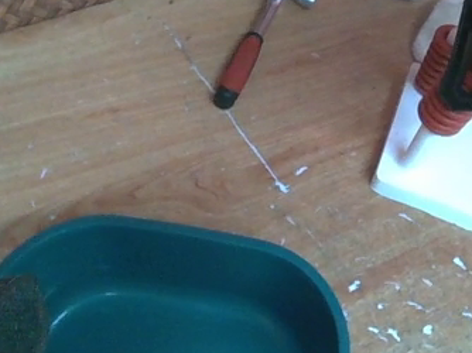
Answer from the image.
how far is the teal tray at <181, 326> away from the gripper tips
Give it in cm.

23.1

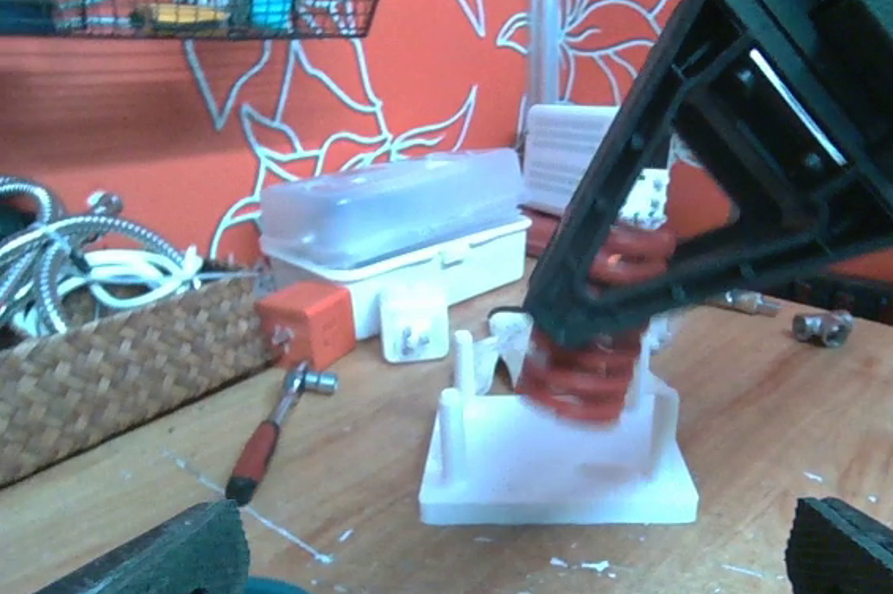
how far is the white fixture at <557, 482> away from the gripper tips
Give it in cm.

27.7

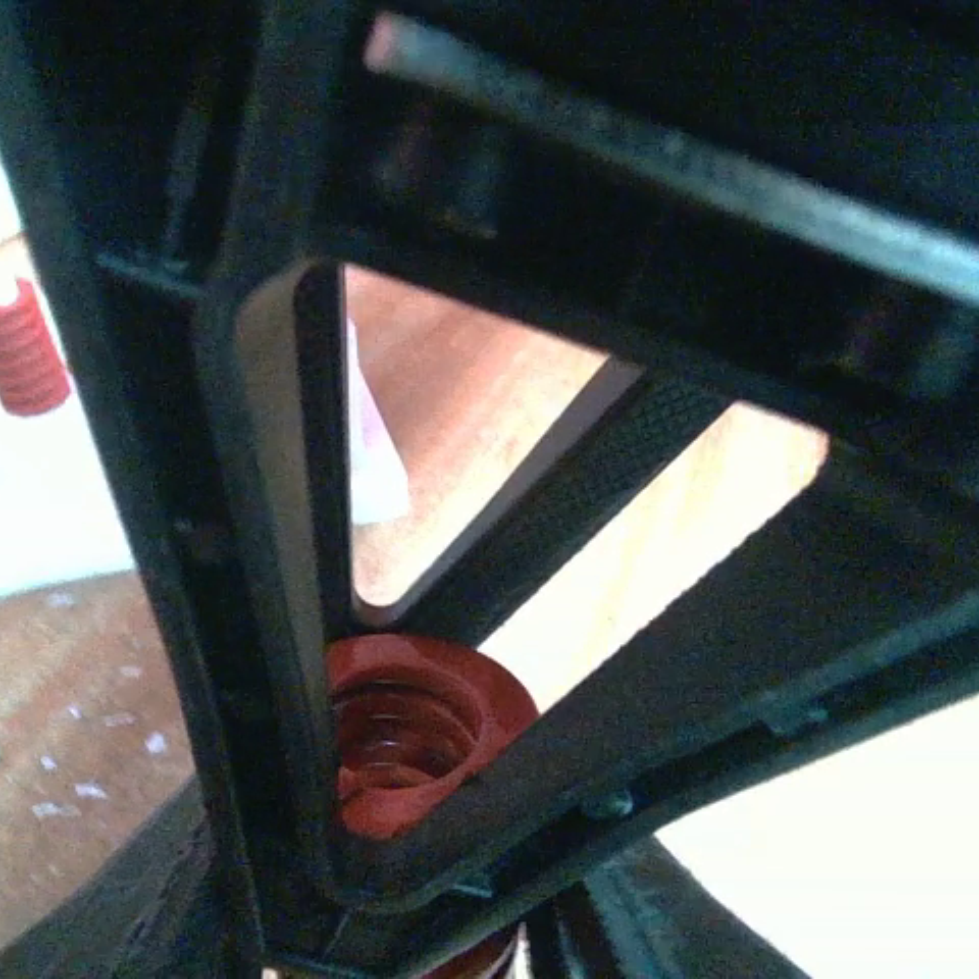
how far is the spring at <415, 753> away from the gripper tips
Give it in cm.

1.2

